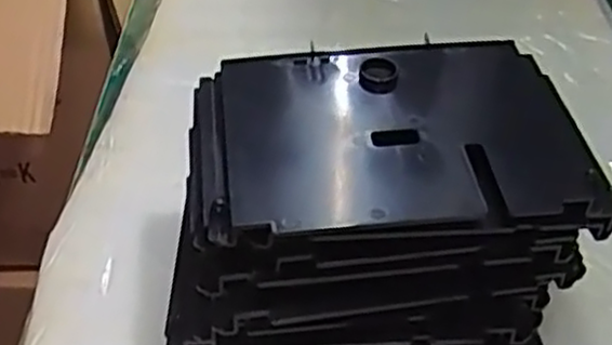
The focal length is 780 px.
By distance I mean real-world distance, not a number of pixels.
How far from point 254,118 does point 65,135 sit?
43.8 centimetres

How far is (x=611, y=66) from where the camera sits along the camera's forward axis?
0.61 m

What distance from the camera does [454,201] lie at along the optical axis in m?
0.35

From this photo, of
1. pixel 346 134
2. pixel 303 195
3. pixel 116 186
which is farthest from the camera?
pixel 116 186

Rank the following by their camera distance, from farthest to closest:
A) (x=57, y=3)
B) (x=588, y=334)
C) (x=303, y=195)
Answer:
1. (x=57, y=3)
2. (x=588, y=334)
3. (x=303, y=195)

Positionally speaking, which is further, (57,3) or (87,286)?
(57,3)

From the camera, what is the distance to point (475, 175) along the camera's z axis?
0.36 metres

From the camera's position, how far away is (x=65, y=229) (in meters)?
0.51

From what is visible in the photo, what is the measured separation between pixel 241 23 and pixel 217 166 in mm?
352

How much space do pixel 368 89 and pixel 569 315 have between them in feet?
0.58

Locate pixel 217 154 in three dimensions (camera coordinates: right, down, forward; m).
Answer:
(-0.042, -0.009, 0.375)

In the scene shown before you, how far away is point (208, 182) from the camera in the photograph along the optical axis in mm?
367

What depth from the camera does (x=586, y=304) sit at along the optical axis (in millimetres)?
451

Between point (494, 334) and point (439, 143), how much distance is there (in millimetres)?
101

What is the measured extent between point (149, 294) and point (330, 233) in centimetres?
17.3

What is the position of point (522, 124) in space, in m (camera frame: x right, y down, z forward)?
(0.111, -0.024, 0.398)

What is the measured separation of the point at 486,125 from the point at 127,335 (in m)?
0.23

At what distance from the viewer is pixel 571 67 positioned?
62.0 centimetres

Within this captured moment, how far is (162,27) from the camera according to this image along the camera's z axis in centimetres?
67.3

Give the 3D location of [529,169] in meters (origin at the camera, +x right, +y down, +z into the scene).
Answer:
(0.108, -0.002, 0.376)

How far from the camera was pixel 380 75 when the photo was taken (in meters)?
0.41

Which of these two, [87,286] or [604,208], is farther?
[87,286]

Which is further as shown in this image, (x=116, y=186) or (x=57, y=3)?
(x=57, y=3)
